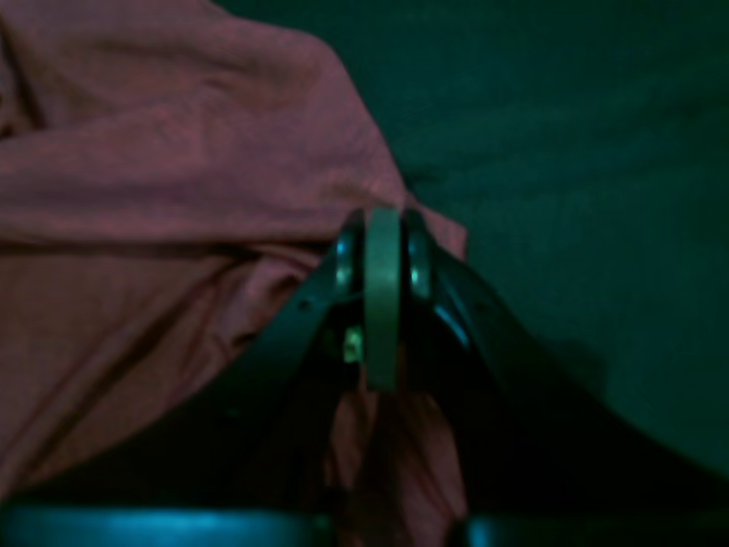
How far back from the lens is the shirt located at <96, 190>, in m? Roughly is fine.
Maybe 0.15 m.
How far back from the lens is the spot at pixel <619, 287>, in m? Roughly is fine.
Maybe 0.14 m.
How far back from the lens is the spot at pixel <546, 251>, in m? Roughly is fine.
Maybe 0.14 m.
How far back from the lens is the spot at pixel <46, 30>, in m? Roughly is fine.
Maybe 0.17 m.
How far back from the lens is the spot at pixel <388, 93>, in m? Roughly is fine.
Maybe 0.15 m.
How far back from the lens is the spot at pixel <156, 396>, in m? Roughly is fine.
Maybe 0.15 m.
